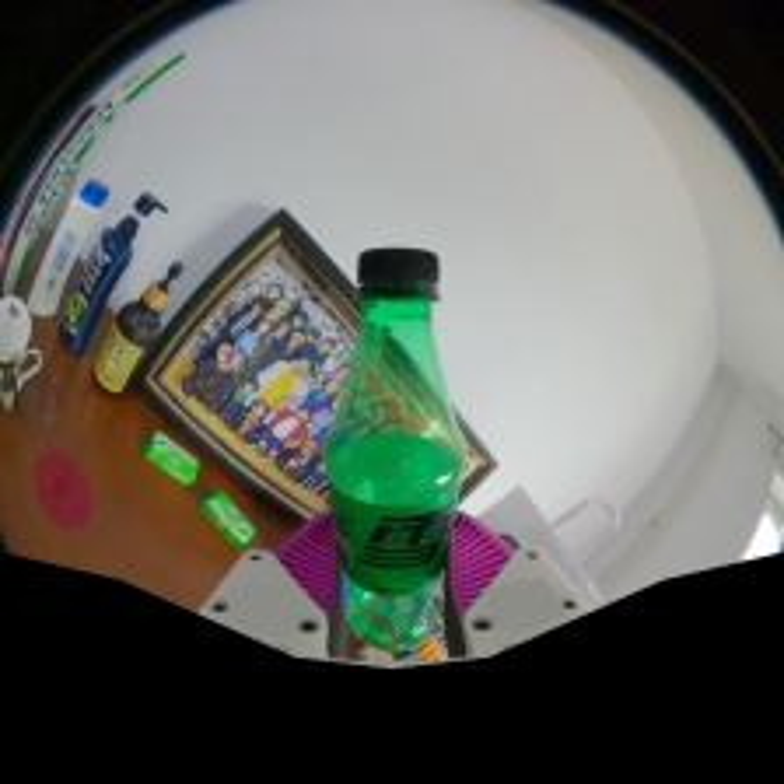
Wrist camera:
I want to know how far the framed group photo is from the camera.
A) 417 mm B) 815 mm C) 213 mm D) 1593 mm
A
